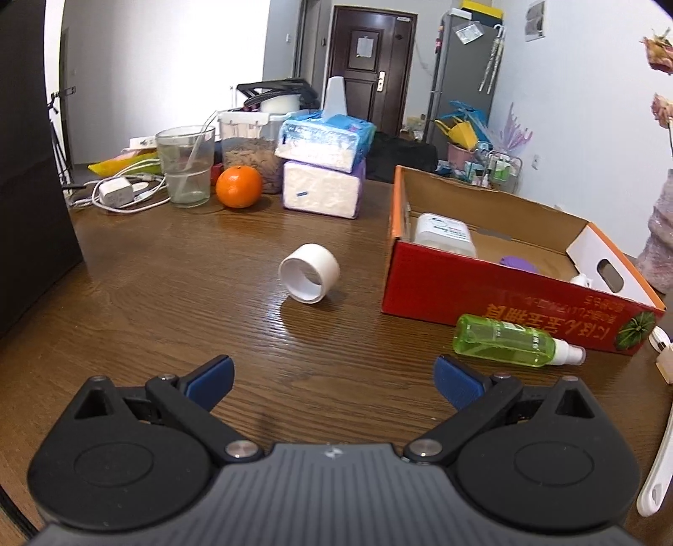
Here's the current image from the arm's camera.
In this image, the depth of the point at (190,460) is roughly 5.1 centimetres.
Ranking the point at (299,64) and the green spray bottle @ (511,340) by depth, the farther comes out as the point at (299,64).
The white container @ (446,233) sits 30.1 centimetres from the camera.
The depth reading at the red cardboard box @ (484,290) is 22.6 centimetres.
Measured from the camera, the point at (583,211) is 100.9 centimetres away.
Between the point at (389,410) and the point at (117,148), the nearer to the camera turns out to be the point at (389,410).
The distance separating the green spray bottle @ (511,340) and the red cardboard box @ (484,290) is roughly 4.5 centimetres.
